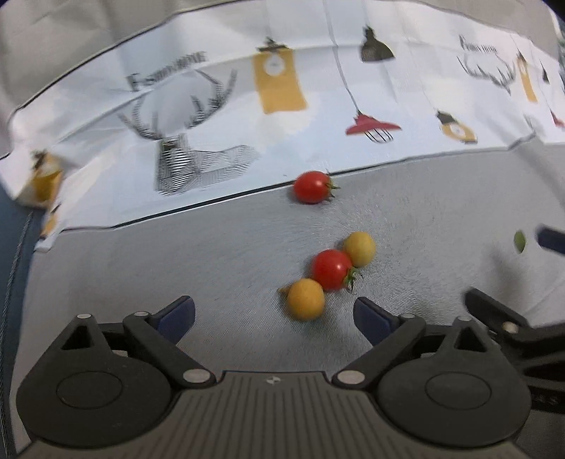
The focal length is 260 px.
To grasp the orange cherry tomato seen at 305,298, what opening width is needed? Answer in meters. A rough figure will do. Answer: About 0.03 m
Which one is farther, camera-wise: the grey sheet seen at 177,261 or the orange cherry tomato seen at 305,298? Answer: The grey sheet
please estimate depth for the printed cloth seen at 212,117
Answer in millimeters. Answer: About 323 mm
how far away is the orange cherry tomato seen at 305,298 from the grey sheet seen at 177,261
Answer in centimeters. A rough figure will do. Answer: About 12 cm
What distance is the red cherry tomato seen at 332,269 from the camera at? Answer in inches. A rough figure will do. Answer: About 7 in
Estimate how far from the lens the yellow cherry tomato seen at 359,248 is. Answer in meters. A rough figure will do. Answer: About 0.19 m
